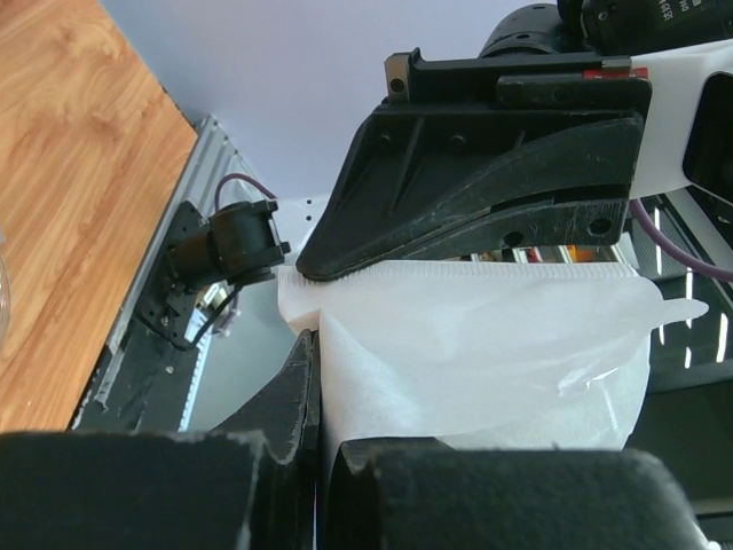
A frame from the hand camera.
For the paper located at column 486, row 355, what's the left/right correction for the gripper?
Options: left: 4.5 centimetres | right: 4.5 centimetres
right: 4.5 centimetres
